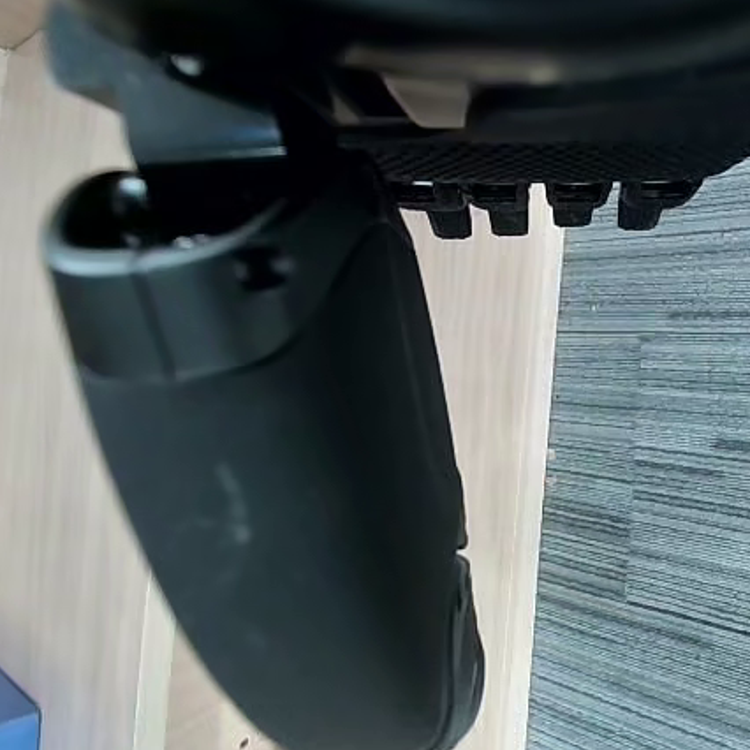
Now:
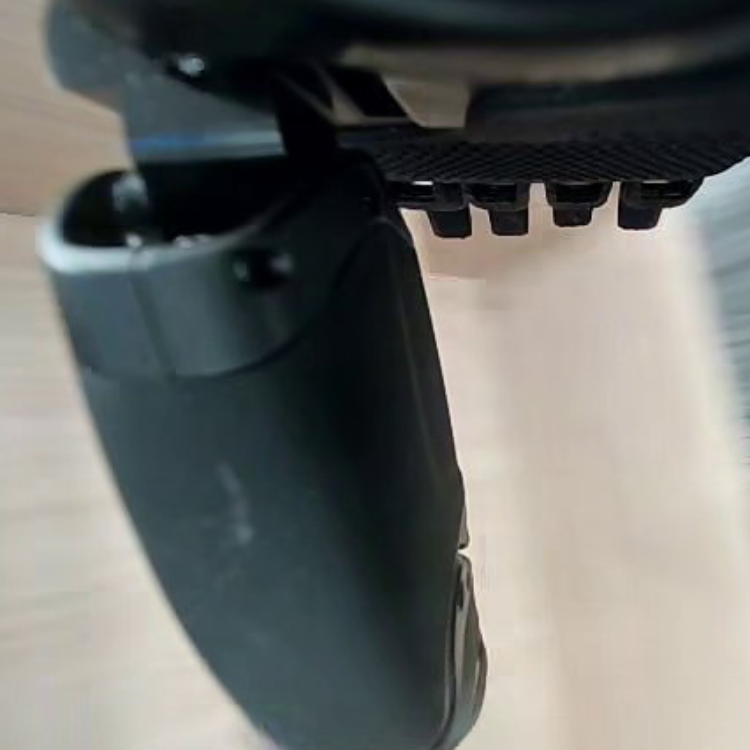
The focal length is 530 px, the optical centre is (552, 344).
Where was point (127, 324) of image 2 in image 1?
on the gripper
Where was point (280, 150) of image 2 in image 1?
on the gripper
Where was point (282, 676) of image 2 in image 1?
on the gripper
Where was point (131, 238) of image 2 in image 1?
on the gripper
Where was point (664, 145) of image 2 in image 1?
on the gripper
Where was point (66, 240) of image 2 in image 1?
on the gripper
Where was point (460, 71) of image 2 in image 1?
on the gripper
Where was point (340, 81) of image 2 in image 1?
on the gripper
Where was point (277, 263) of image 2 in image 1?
on the gripper
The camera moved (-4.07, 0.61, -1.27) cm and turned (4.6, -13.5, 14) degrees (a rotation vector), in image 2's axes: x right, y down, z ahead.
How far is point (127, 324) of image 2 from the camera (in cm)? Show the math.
Same point in image 1: it moves with the camera, so can't triangulate
Depth by eye ≈ 4.5 cm
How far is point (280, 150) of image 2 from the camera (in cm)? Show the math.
Same point in image 1: it moves with the camera, so can't triangulate
Depth by eye ≈ 4.8 cm
